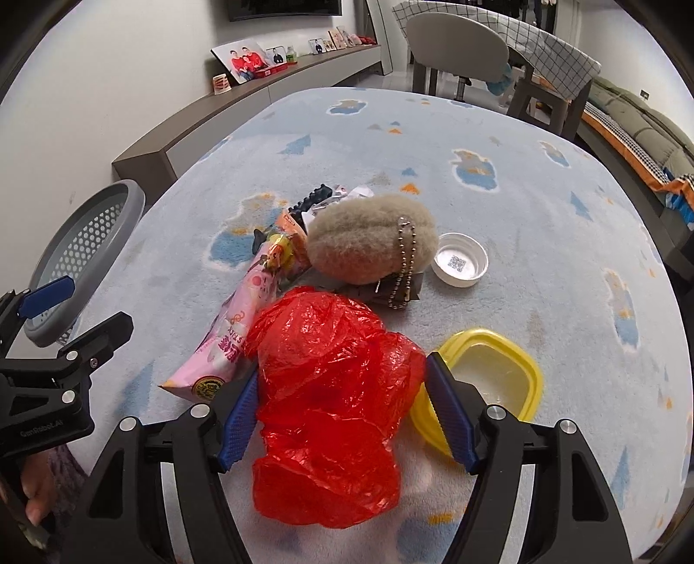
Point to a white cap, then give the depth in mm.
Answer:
(460, 265), 172 mm

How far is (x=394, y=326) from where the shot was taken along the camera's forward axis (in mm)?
154

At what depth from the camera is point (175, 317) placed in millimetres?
160

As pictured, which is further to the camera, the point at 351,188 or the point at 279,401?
the point at 351,188

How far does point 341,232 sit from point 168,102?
1109mm

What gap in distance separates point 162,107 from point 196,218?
3.059 feet

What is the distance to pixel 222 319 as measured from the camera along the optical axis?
0.13 metres

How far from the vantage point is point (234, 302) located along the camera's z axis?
0.13 metres

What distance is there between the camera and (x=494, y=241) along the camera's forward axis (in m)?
0.19

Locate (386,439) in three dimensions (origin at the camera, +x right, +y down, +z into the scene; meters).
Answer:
(0.014, 0.051, 0.085)

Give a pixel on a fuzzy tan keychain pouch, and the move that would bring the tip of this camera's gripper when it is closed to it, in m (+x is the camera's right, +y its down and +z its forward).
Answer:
(373, 243), offset (0.010, -0.060, -0.013)

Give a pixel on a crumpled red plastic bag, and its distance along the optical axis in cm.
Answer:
(330,391), 8.8 cm

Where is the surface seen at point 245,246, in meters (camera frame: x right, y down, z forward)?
(-0.079, -0.038, 0.192)

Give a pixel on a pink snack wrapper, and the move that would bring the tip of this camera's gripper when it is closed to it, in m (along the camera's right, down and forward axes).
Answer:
[243, 334], offset (-0.053, -0.017, -0.006)

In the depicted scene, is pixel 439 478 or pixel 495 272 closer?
pixel 439 478

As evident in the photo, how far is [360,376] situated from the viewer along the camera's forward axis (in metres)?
0.09

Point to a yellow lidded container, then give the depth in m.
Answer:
[495, 382], 0.130 m

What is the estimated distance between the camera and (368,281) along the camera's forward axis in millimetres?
134

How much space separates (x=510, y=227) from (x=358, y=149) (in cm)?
18.0

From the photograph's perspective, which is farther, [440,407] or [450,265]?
[450,265]

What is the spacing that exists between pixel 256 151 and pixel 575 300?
1.198 feet

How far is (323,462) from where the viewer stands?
7.5 cm
